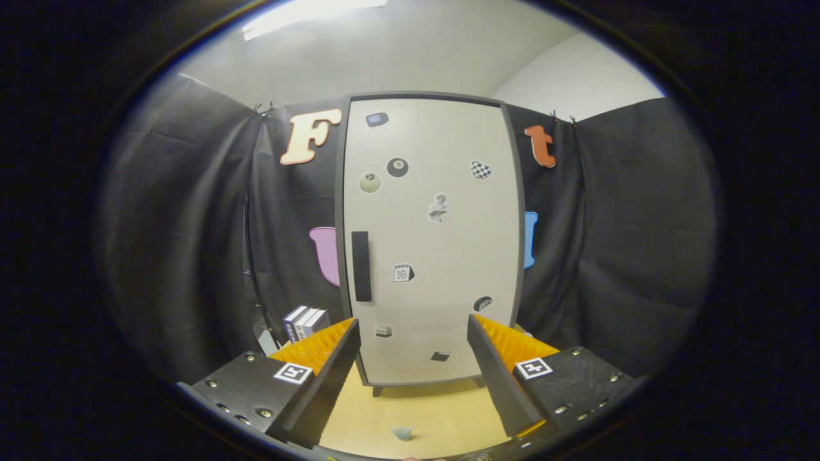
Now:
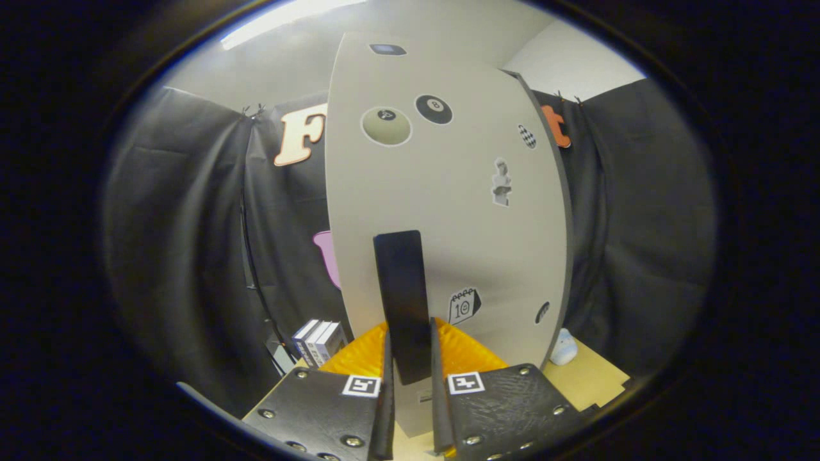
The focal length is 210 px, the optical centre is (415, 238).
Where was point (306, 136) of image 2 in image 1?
[312, 139]
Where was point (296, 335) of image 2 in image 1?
[286, 318]
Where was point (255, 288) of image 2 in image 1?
[251, 274]
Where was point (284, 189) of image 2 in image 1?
[286, 186]
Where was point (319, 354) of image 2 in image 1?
[305, 336]
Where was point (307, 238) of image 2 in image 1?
[304, 232]
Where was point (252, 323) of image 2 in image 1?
[243, 306]
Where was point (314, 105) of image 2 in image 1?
[321, 111]
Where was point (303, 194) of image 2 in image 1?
[304, 192]
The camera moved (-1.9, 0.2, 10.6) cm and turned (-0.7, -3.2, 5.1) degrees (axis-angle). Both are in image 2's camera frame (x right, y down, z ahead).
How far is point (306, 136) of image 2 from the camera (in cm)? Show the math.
In image 1: (312, 139)
Lens distortion: too large to triangulate
Depth by eye: about 69.7 cm
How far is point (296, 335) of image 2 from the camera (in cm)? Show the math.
In image 1: (286, 318)
Lens distortion: too large to triangulate
Depth by eye: about 50.9 cm
